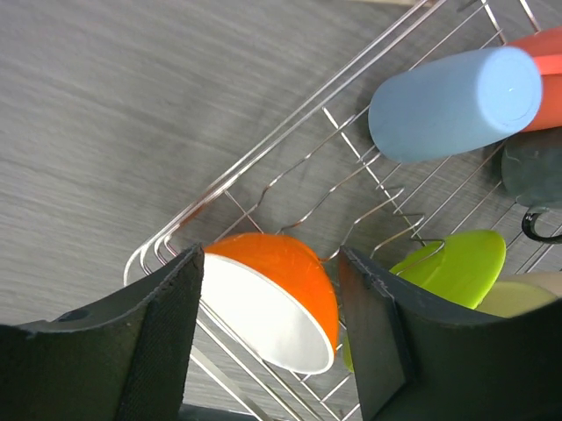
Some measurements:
I'm curious how wide the light blue mug is. Tell me briefly. I'd say 0.066 m.
Depth estimate for the light blue mug, please. Tell me briefly. Roughly 0.211 m.
I want to know how far the light blue mug seen at x=459, y=103 is from the small bowl seen at x=276, y=271. Tell me briefly. 0.153 m or so.
